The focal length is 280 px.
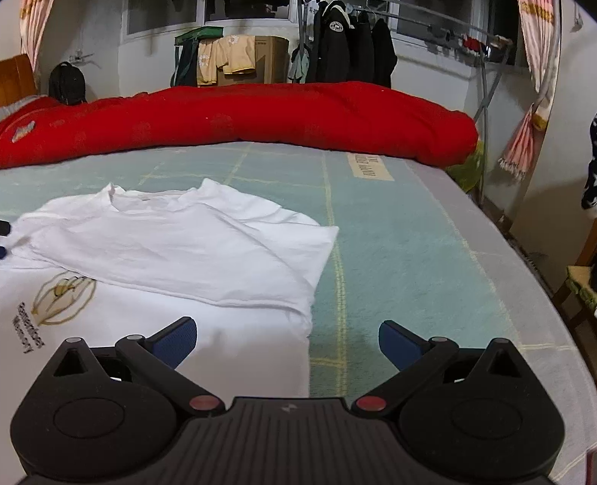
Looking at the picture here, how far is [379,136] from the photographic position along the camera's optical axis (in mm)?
567

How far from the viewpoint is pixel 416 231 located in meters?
0.35

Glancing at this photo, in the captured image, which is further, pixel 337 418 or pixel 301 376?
pixel 301 376

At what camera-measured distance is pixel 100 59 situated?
1.51m

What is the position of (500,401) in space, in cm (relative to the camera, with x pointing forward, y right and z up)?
(4.7, 5.0, -3.7)

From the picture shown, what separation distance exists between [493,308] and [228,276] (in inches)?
10.68

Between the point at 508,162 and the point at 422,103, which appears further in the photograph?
the point at 508,162

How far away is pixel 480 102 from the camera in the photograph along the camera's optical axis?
170.7 centimetres

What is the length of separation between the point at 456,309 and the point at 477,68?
8.119 ft

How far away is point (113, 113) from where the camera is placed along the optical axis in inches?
21.89

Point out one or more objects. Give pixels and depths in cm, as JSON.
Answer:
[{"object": "pale green bed sheet", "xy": [405, 252], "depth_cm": 30.8}, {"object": "cardboard box", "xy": [268, 58], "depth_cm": 143.1}, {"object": "white T-shirt", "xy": [177, 244], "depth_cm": 26.8}, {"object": "gold printed emblem", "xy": [63, 295], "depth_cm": 19.5}, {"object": "long red quilt", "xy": [261, 115], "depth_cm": 55.1}]

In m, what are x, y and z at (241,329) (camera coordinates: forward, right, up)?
(0.200, -0.042, -0.064)

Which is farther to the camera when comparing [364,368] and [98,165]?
[98,165]

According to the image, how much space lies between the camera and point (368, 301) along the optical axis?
0.794 ft

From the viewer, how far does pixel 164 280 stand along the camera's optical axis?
229 millimetres

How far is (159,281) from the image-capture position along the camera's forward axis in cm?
22.7

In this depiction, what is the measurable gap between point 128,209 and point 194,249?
0.15 metres

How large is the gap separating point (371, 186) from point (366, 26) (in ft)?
5.22
